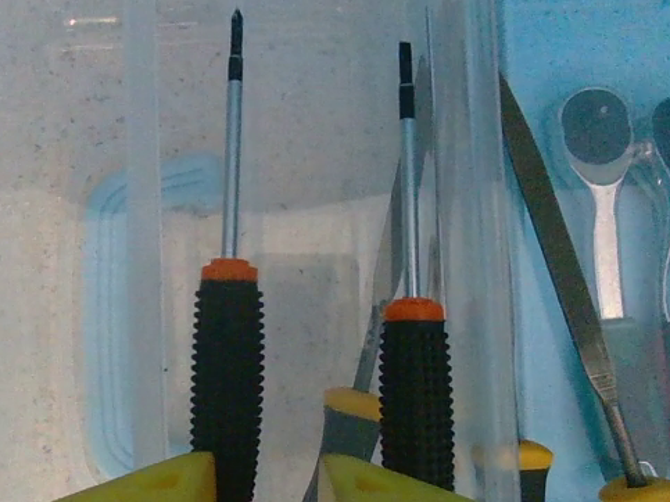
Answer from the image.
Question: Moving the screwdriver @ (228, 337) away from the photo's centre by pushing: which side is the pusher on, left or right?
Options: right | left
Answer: right

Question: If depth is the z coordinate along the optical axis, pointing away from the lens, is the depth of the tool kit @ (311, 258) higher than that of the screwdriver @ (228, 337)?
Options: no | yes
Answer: yes

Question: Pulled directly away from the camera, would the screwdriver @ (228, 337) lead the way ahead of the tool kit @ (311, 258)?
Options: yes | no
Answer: no

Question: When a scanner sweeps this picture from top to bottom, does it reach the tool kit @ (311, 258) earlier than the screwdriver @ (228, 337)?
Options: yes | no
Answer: yes

